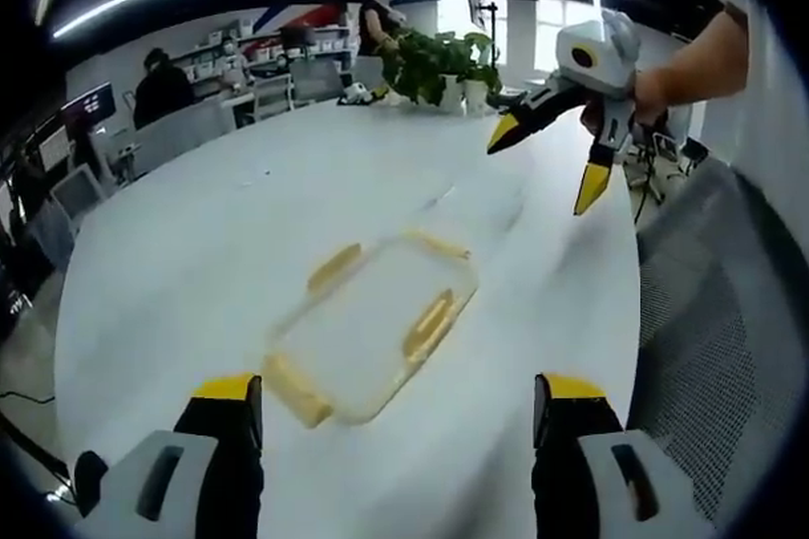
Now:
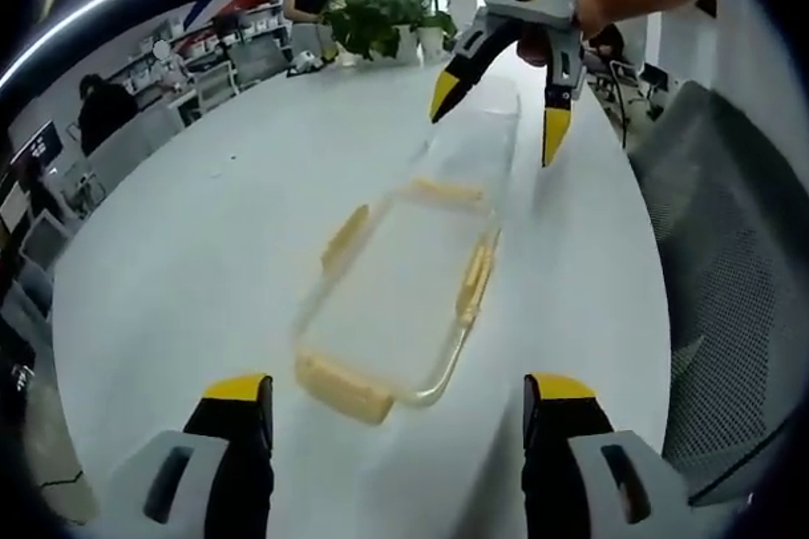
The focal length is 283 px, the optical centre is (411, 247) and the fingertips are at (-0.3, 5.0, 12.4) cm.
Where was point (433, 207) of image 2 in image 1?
[423, 256]
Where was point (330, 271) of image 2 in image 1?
[315, 293]
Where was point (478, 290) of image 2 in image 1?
[433, 337]
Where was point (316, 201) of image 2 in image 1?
[325, 229]
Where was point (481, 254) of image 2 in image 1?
[440, 307]
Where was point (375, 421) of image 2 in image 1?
[310, 424]
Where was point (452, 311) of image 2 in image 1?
[399, 352]
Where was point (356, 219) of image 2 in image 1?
[347, 255]
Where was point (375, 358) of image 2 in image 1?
[327, 373]
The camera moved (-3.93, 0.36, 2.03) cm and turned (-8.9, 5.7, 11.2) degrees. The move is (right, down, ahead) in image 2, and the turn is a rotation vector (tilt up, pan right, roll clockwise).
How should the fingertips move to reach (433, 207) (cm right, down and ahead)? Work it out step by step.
Match in image 1: (423, 256)
Lens distortion: small
With the camera's turn undone = (423, 256) rotated by (8.9, -5.7, -11.2) degrees = (392, 212)
Shift in x = 392 - 433 = -41 px
Pixels from centre = 392 - 411 = -19 px
Depth = (focal length * move right - pixels from centre * move ahead) / shift = (283 * (-3.93) - (-19) * 2.03) / (-41) = (-1112.19 - (-38.57)) / (-41) = -1073.62 / (-41) = 26.2 cm
Right of the camera = (x - centre x) * depth / focal length = (433 - 411) * 26.2 / 283 = 2.0 cm
Down from the camera = (y - centre y) * depth / focal length = (207 - 247) * 26.2 / 283 = -3.7 cm
Offset = (right, down, depth) - fingertips = (2.0, -3.7, 26.2) - (-0.3, 5.0, 12.4) = (2.3, -8.7, 13.8) cm
Between the fingers? no
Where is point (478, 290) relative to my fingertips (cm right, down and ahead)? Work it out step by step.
Match in image 1: (433, 337)
Lens distortion: small
With the camera's turn undone = (433, 337) rotated by (8.9, -5.7, -11.2) degrees = (417, 287)
Shift in x = 417 - 478 = -61 px
Pixels from centre = 417 - 411 = 6 px
Depth = (focal length * move right - pixels from centre * move ahead) / shift = (283 * (-3.93) - 6 * 2.03) / (-61) = (-1112.19 - 12.18) / (-61) = -1124.37 / (-61) = 18.4 cm
Right of the camera: about 4.5 cm
Down from the camera: about 2.9 cm
Offset = (right, down, depth) - fingertips = (4.5, 2.9, 18.4) - (-0.3, 5.0, 12.4) = (4.8, -2.1, 6.0) cm
Between the fingers? no
